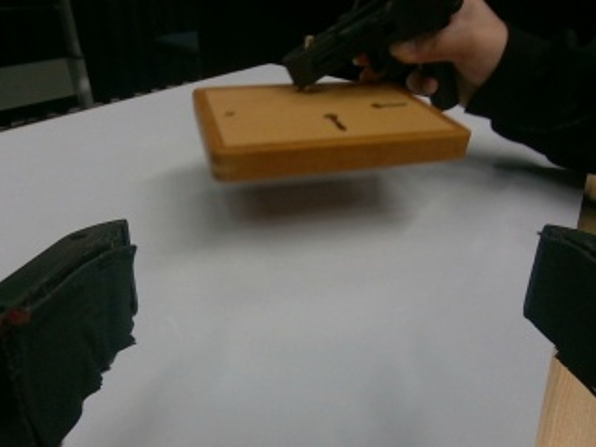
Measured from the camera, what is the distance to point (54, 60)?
1602 millimetres

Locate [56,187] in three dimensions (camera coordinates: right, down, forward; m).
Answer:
(-0.195, -0.029, 0.322)

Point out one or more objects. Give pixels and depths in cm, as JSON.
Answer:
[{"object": "board", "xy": [326, 127], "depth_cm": 25.3}]

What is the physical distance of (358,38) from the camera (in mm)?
286

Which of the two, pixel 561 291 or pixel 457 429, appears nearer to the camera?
pixel 561 291

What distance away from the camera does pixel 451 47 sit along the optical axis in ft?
0.98

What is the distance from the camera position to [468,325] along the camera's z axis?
222 mm

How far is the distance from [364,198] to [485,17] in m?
0.16

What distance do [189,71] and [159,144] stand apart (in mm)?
1735

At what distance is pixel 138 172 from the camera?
0.35 metres

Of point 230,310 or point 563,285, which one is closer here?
point 563,285

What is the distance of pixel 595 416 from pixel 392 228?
0.516 ft

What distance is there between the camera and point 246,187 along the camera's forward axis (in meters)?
0.34

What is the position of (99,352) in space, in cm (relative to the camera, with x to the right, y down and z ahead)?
(-3.7, 2.4, 7.4)

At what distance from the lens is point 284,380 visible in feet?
0.61

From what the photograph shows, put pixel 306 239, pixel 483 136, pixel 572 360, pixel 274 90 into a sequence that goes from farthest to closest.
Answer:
pixel 483 136, pixel 274 90, pixel 306 239, pixel 572 360

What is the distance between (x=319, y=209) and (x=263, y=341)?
135mm

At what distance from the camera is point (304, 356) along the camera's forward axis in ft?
0.65
